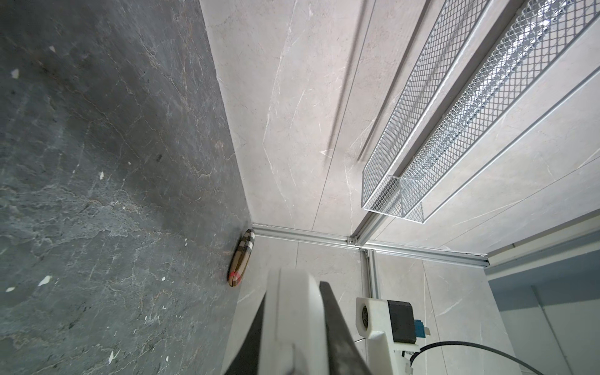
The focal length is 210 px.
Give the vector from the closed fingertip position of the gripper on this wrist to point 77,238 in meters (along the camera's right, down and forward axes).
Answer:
(-0.158, -0.010, 0.056)

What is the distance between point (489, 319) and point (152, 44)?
1.150 metres

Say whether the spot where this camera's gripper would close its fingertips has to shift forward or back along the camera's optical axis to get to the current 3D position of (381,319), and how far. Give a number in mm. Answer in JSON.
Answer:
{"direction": "forward", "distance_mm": 99}

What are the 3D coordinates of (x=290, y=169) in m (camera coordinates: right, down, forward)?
(-0.023, -0.022, 0.553)

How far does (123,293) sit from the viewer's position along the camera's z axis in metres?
0.200

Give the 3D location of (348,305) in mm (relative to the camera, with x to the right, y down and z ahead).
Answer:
(175, 425, 751)

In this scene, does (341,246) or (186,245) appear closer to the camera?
(186,245)

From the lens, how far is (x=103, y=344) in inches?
7.22

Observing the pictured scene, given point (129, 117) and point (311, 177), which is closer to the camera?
point (129, 117)

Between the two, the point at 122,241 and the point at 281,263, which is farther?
the point at 281,263

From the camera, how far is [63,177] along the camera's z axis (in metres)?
0.136

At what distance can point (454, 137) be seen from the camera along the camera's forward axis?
0.371 metres

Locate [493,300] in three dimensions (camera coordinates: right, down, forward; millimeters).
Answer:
(728, 430, 787)

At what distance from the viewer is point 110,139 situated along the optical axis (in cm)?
16.5

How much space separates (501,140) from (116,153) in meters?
0.599

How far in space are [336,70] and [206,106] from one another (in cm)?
21.2

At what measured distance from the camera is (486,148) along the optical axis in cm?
43.0

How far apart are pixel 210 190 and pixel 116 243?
185 mm

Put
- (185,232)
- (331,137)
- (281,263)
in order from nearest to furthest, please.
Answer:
(185,232) → (331,137) → (281,263)

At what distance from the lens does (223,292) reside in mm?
510

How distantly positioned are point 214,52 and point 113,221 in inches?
10.81

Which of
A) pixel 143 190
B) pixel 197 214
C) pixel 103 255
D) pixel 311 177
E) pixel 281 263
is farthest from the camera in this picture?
pixel 281 263

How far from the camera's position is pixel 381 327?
19.0 cm

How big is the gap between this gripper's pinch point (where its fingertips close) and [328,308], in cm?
2.2

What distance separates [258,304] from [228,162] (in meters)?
0.526

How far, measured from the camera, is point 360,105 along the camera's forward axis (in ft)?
1.278

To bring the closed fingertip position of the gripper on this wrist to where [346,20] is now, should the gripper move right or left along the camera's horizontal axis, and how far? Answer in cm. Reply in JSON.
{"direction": "right", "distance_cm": 6.5}
